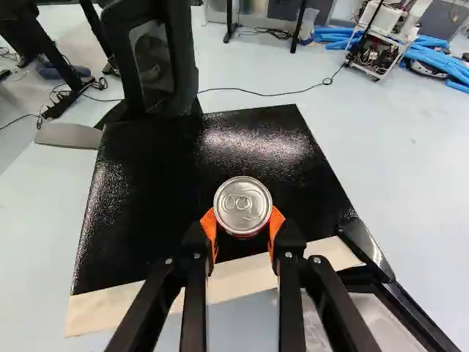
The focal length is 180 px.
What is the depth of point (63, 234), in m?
1.011
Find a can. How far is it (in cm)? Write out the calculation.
Pixel: (242, 199)
Opposite edges: (222, 226), (263, 184)
Span in the image = √((263 - 222)² + (226 - 184)²) = 59 px
True span ≈ 5.8 cm
Depth = focal length · true span / span in the image = 180 · 5.8 / 59 = 17.7 cm
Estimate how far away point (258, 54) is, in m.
2.179
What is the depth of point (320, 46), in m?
2.405
